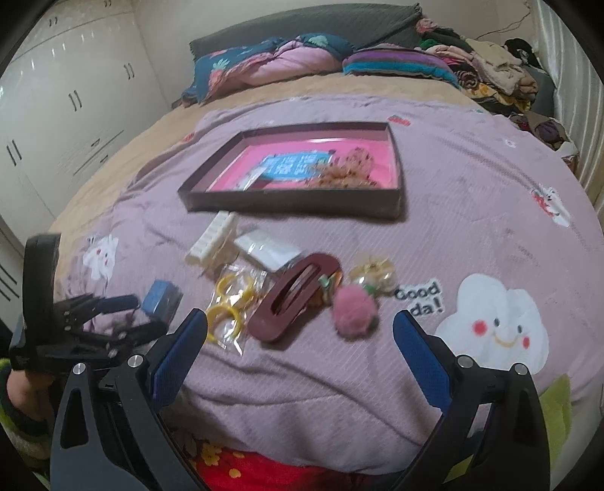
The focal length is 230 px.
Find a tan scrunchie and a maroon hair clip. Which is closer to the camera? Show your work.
Tan scrunchie: at (351, 170), depth ≈ 26.3 cm
Maroon hair clip: at (298, 295), depth ≈ 18.9 cm
Depths: 18.9 < 26.3
Closer to the camera: maroon hair clip
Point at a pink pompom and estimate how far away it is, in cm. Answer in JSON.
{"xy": [355, 312], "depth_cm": 16.4}
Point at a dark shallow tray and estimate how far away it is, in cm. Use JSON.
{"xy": [295, 198], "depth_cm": 25.5}
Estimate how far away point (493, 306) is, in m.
0.152
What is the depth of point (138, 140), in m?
1.006
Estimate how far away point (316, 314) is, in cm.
19.4
